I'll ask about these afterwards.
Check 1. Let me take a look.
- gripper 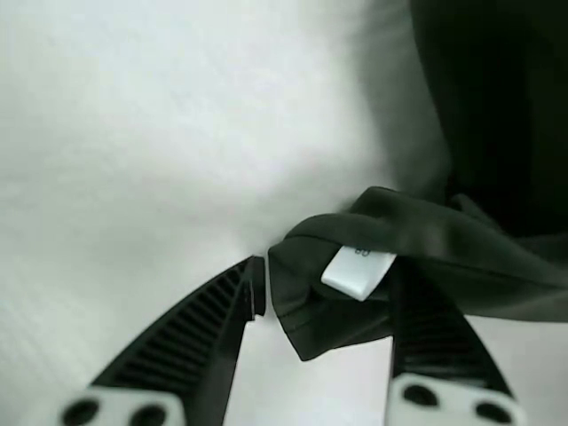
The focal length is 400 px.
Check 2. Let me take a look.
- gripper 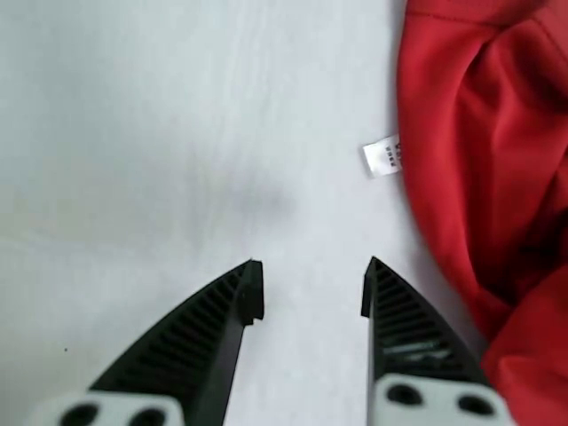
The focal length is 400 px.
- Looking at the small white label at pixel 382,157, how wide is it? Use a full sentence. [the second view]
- The real width of the small white label at pixel 382,157 is roughly 0.7 inches.
